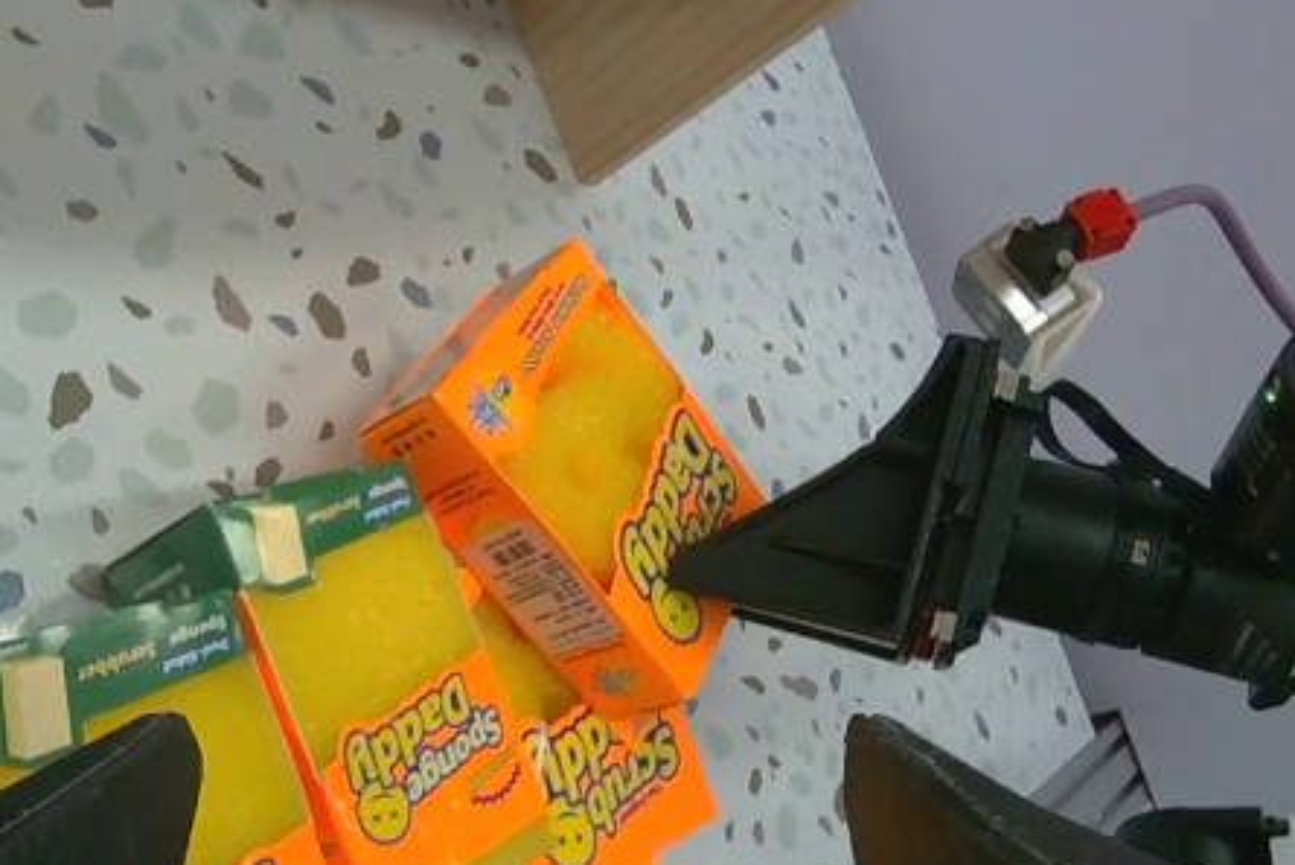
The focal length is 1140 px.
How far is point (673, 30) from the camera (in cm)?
52.0
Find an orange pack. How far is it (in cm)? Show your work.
Pixel: (568, 461)
Endpoints: (458, 327), (717, 627)
Size in the image = √((717 − 458)² + (627 − 327)²) = 396 px
Actual size ≈ 13.2 cm
Depth = focal length × actual size / size in the image = 1140 × 13.2 / 396 = 38.0 cm
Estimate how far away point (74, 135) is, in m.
0.370
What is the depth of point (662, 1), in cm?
52.0
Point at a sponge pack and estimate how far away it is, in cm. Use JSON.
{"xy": [426, 793], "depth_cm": 30.5}
